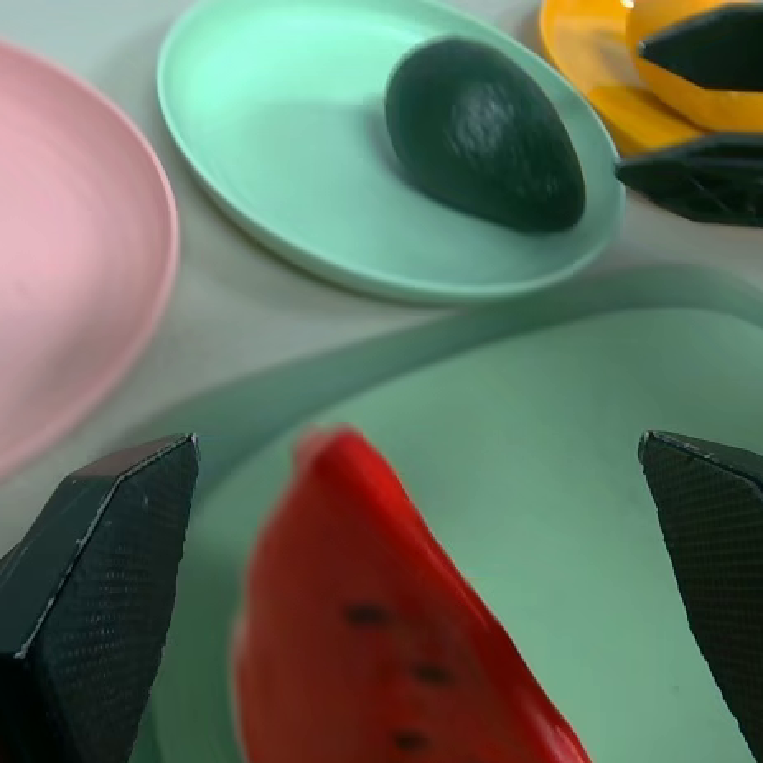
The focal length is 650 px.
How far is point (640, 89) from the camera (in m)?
0.355
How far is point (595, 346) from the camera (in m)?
0.248
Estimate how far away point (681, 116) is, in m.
0.351
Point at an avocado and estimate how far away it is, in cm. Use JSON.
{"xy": [482, 140], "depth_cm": 23.9}
